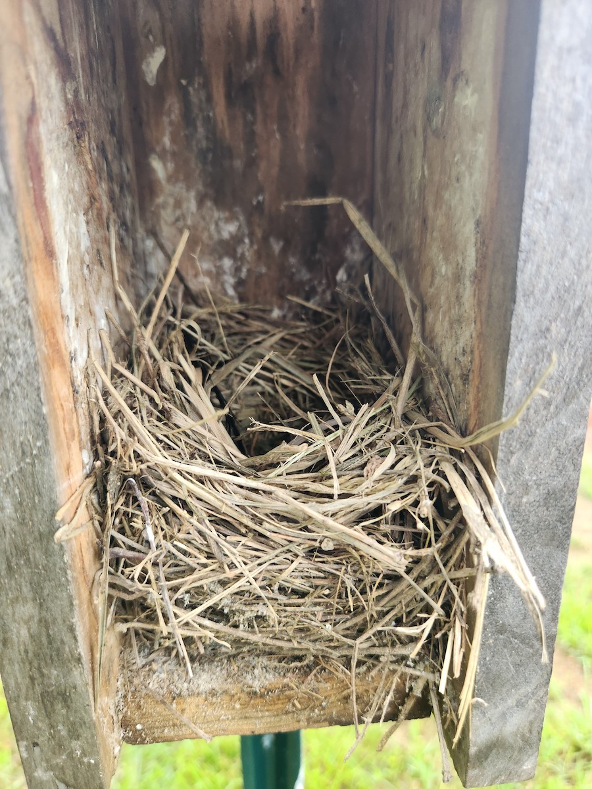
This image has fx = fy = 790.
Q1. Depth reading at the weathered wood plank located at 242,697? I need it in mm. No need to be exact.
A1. 273 millimetres

